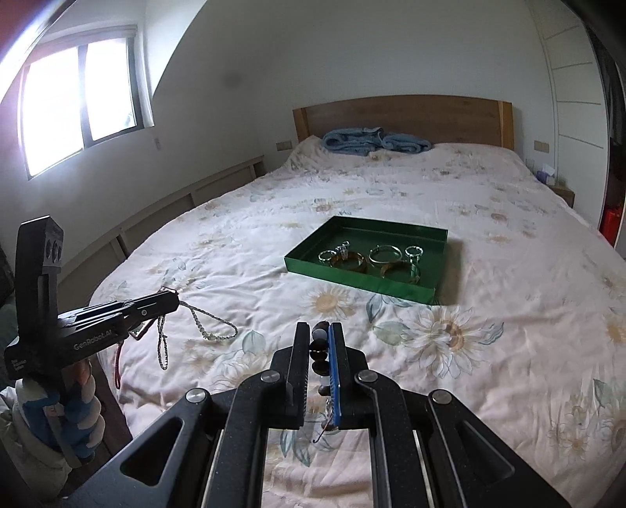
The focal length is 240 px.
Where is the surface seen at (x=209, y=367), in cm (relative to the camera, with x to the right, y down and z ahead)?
(-16.8, 15.5, 32.3)

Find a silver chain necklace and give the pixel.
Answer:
(204, 324)

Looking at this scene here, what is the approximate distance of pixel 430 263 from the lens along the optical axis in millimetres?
448

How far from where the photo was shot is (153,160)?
1186mm

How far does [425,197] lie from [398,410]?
2.715ft

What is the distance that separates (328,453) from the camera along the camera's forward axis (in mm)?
203

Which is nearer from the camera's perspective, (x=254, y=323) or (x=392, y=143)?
(x=254, y=323)

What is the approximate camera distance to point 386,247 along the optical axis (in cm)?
51.4

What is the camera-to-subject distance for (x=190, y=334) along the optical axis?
0.390 meters

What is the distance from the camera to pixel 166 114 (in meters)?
1.163

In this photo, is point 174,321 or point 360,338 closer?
point 360,338

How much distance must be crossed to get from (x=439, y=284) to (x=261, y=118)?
2.328 m

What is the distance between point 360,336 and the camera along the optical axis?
1.091 feet

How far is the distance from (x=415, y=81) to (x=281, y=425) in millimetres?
2108

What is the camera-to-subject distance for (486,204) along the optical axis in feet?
2.115

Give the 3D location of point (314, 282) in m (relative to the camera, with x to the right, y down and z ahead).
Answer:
(-0.008, 0.030, 0.455)

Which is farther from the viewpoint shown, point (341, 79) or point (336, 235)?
point (341, 79)

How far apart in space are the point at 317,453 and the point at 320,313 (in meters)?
0.221
